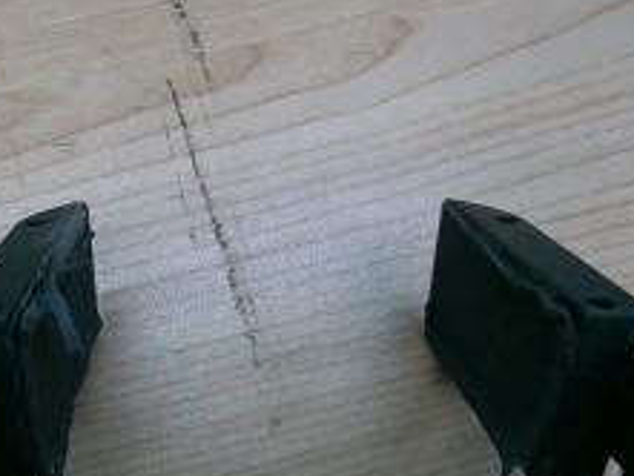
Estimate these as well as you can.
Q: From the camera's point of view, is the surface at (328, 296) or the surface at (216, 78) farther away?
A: The surface at (216, 78), I'd say.
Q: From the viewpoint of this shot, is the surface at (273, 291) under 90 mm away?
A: no
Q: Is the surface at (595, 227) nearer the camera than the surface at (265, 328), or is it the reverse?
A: The surface at (265, 328) is closer.
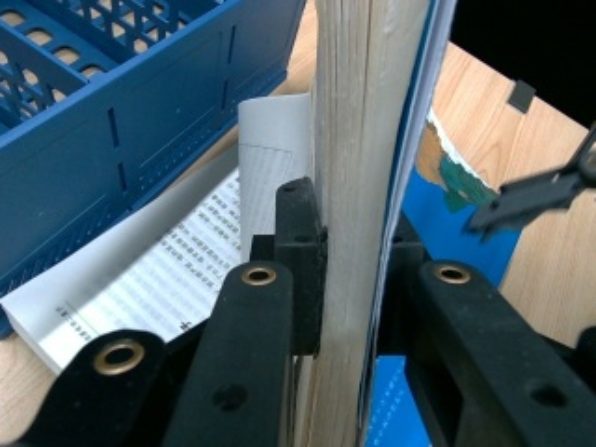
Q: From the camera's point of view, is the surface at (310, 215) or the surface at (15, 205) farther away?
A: The surface at (15, 205), I'd say.
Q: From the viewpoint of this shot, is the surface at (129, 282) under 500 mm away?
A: yes
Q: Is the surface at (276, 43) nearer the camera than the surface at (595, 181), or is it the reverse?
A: The surface at (595, 181) is closer.
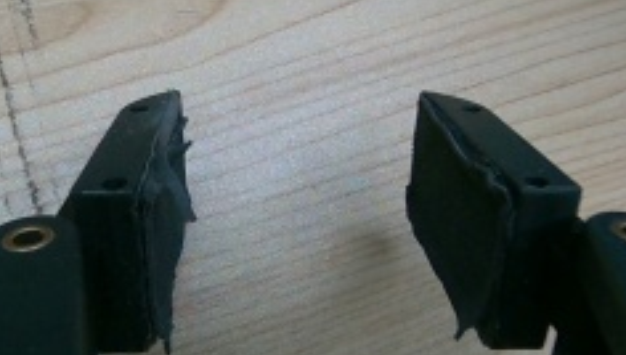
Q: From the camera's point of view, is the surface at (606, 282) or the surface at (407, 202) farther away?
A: The surface at (407, 202), I'd say.
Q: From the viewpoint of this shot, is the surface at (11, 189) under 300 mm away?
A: yes
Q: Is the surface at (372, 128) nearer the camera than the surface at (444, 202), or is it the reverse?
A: The surface at (444, 202) is closer.
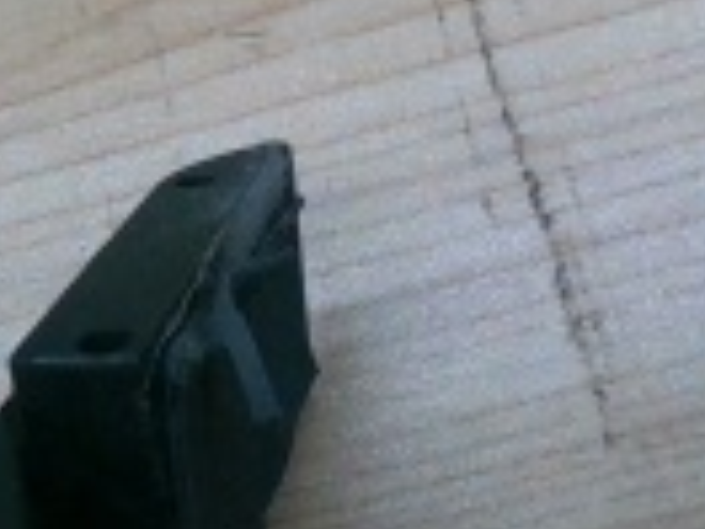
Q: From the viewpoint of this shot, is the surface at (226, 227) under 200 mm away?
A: yes
